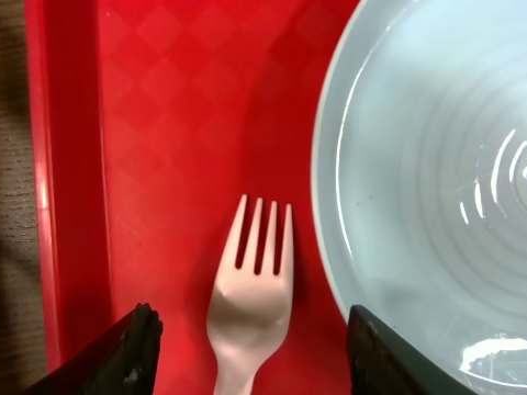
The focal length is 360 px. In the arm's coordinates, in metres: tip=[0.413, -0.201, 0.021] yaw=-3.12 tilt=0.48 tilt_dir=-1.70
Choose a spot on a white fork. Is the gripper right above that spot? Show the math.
White fork: pixel (256, 295)
Going straight down, the gripper lands at: (246, 304)
Gap right in the picture ~ 0.003 m
Gap up in the picture ~ 0.003 m
Picture right, in the arm's axes = (cos(yaw), sin(yaw)) = (cos(-3.12), sin(-3.12)) = (-1.000, -0.022)
Picture up, in the arm's axes = (-sin(yaw), cos(yaw)) = (0.022, -1.000)
Move = gap right * picture right + gap up * picture up = 0.003 * (-1.000, -0.022) + 0.003 * (0.022, -1.000) = (-0.003, -0.003) m
New position = tip + move = (0.413, -0.201) + (-0.003, -0.003) = (0.410, -0.204) m
Distance to move = sqrt((-0.003)**2 + (-0.003)**2) = 0.004 m
Lined up (within 0.02 m)? 0.004 < 0.02, so yes
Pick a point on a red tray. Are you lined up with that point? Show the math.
Red tray: pixel (166, 131)
Going straight down, the gripper lands at: (246, 304)
Gap right in the picture ~ -0.028 m
Gap up in the picture ~ 0.057 m
Picture right, in the arm's axes = (cos(yaw), sin(yaw)) = (cos(-3.12), sin(-3.12)) = (-1.000, -0.022)
Picture up, in the arm's axes = (-sin(yaw), cos(yaw)) = (0.022, -1.000)
Move = gap right * picture right + gap up * picture up = -0.028 * (-1.000, -0.022) + 0.057 * (0.022, -1.000) = (0.029, -0.056) m
New position = tip + move = (0.413, -0.201) + (0.029, -0.056) = (0.442, -0.257) m
Distance to move = sqrt(0.029**2 + (-0.056)**2) = 0.063 m
Lined up (within 0.02 m)? 0.063 >= 0.02, so no
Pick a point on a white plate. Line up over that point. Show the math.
White plate: pixel (462, 165)
Going straight down, the gripper lands at: (246, 304)
Gap right in the picture ~ 0.076 m
Gap up in the picture ~ 0.047 m
Picture right, in the arm's axes = (cos(yaw), sin(yaw)) = (cos(-3.12), sin(-3.12)) = (-1.000, -0.022)
Picture up, in the arm's axes = (-sin(yaw), cos(yaw)) = (0.022, -1.000)
Move = gap right * picture right + gap up * picture up = 0.076 * (-1.000, -0.022) + 0.047 * (0.022, -1.000) = (-0.075, -0.049) m
New position = tip + move = (0.413, -0.201) + (-0.075, -0.049) = (0.338, -0.250) m
Distance to move = sqrt((-0.075)**2 + (-0.049)**2) = 0.090 m
Lined up before the move (within 0.02 m)? 0.090 >= 0.02, so no
